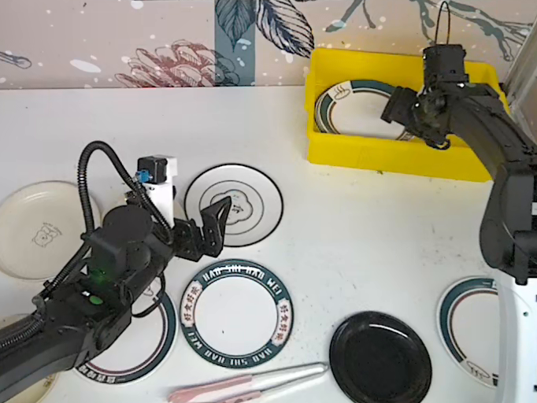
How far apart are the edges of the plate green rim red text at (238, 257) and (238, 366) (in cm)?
17.4
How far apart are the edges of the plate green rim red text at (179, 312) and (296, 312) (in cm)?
18.5
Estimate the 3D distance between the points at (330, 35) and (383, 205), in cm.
37.4
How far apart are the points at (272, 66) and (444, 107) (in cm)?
47.6
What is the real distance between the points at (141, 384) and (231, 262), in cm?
24.2
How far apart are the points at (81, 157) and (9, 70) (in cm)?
71.7
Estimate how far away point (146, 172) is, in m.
0.720
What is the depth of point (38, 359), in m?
0.547
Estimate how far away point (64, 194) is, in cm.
109.1
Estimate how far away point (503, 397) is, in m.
0.677
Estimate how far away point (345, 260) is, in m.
0.984
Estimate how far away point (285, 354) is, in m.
0.873
